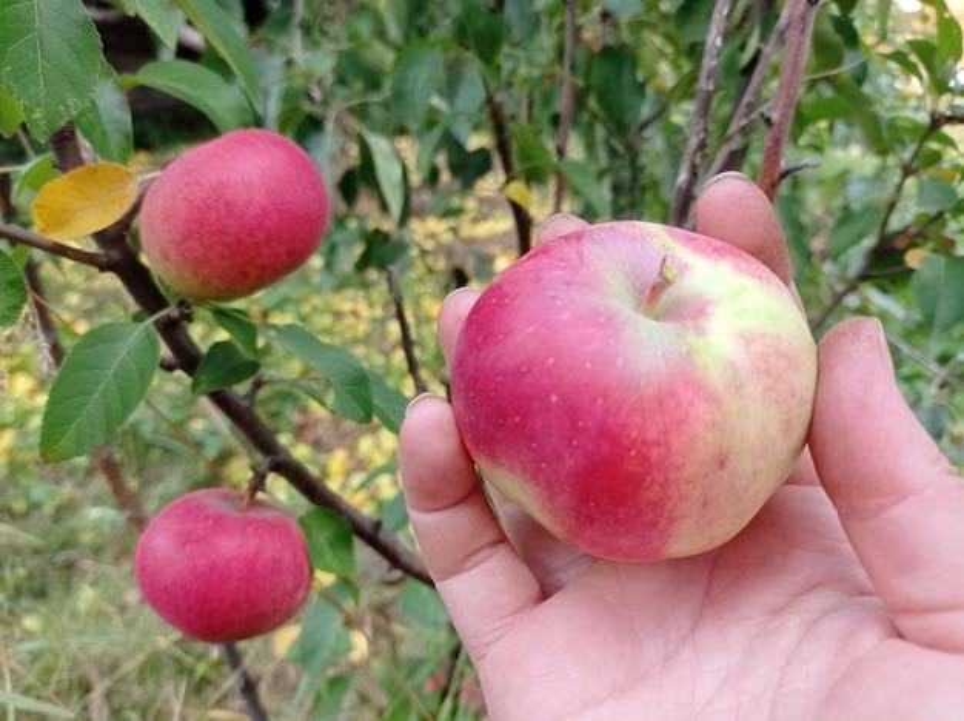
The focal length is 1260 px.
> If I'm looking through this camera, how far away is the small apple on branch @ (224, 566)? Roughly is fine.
About 39 cm
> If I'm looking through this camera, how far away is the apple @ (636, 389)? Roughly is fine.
About 30 cm
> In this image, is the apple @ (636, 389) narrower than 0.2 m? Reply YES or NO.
YES
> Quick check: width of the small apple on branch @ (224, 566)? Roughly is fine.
About 5 cm
